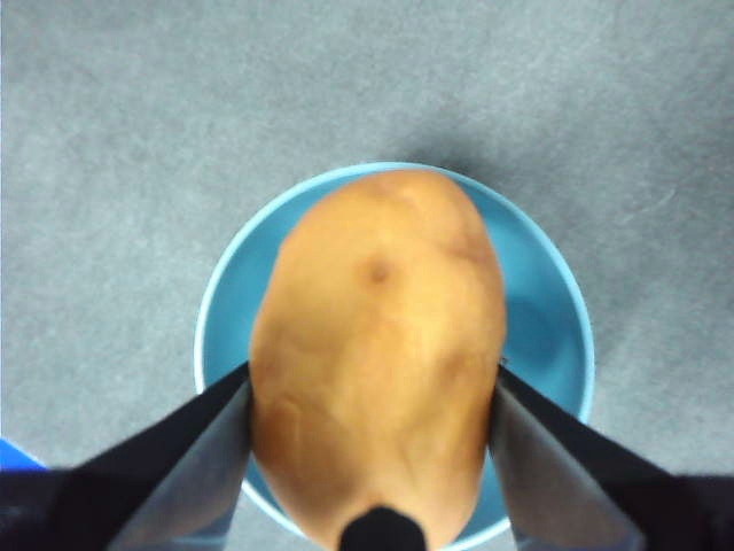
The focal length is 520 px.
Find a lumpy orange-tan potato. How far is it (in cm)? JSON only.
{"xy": [379, 357], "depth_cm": 9.1}
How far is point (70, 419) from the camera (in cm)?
22.9
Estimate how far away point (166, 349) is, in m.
0.22
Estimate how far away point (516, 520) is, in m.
0.10
